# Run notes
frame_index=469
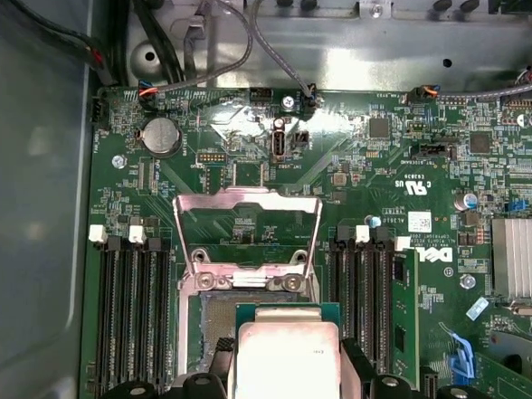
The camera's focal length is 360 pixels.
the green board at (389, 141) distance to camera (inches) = 8.1
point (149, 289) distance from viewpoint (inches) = 7.5
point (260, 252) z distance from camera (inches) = 7.8
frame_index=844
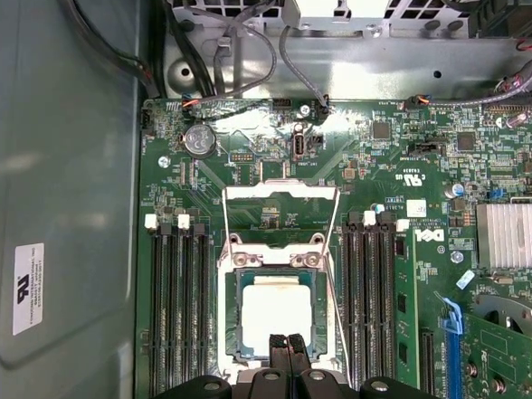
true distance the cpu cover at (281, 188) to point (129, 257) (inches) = 4.4
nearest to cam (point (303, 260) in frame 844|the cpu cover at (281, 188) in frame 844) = cpu cover at (281, 188) in frame 844
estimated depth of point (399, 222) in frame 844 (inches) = 8.6
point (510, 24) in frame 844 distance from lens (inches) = 7.6
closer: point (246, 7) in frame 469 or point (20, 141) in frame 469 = point (20, 141) in frame 469
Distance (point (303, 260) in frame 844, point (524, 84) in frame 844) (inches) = 6.4
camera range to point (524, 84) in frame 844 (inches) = 7.9
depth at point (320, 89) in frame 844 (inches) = 10.3
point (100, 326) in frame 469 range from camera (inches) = 7.5
